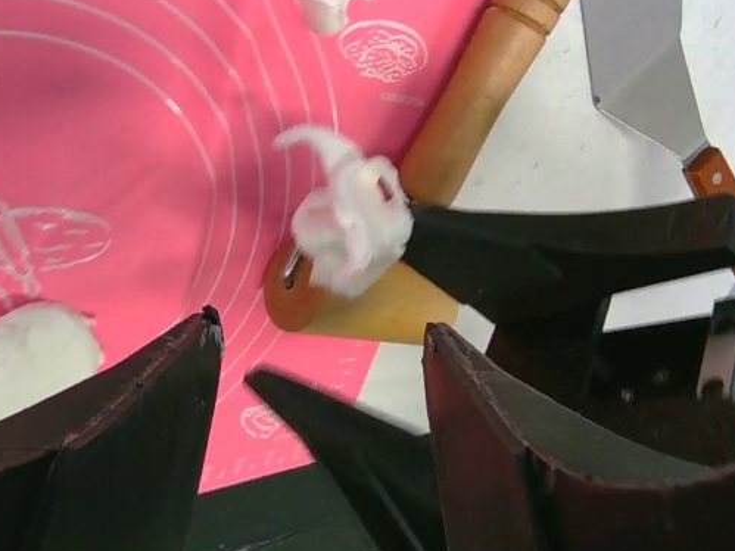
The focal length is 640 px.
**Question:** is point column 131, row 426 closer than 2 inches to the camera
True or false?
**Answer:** False

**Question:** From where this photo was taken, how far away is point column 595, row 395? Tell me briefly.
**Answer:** The camera sees point column 595, row 395 at a depth of 7.8 inches.

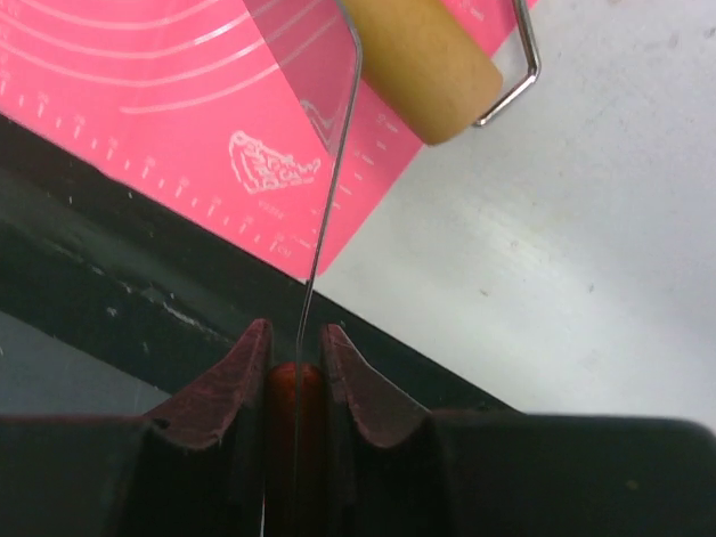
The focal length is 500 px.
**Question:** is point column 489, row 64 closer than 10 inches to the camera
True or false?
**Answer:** True

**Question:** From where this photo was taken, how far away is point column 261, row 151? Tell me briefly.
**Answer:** The camera sees point column 261, row 151 at a depth of 9.5 inches.

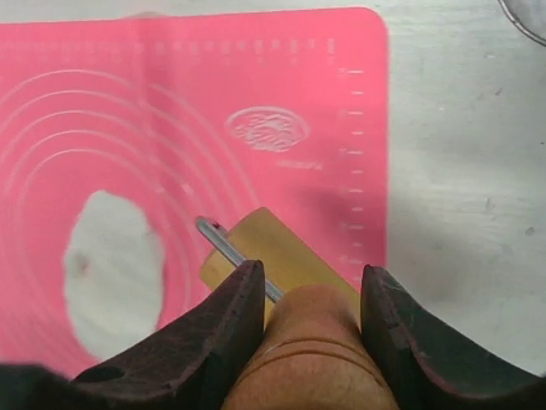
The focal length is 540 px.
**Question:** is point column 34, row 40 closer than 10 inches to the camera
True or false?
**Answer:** False

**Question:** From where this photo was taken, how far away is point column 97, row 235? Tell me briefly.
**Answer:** The camera sees point column 97, row 235 at a depth of 14.1 inches.

